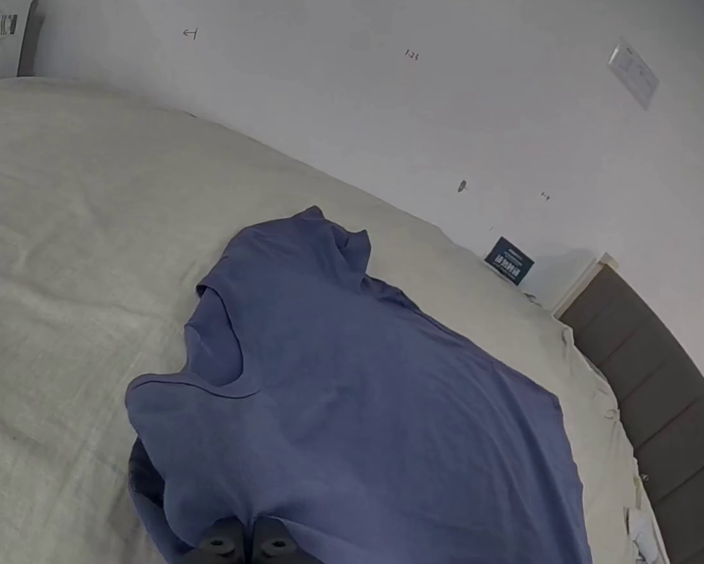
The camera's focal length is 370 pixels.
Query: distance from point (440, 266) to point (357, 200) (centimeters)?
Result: They're about 28.2 centimeters apart.
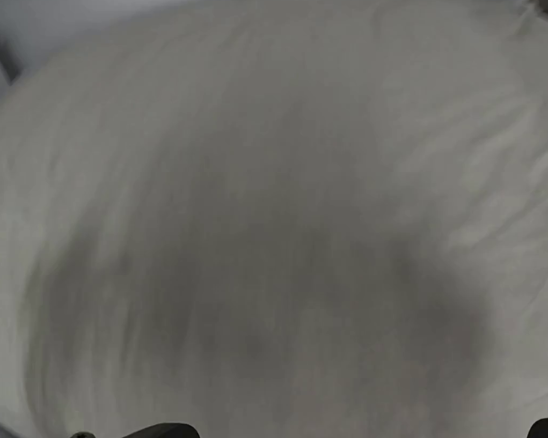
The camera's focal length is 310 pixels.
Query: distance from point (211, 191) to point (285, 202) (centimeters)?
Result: They're about 6.8 centimeters apart.
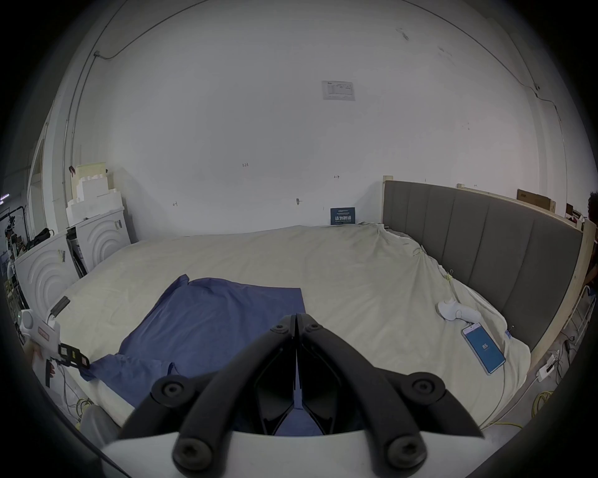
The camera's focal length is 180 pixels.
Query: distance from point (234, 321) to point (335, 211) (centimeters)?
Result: They're about 99.0 centimeters apart.
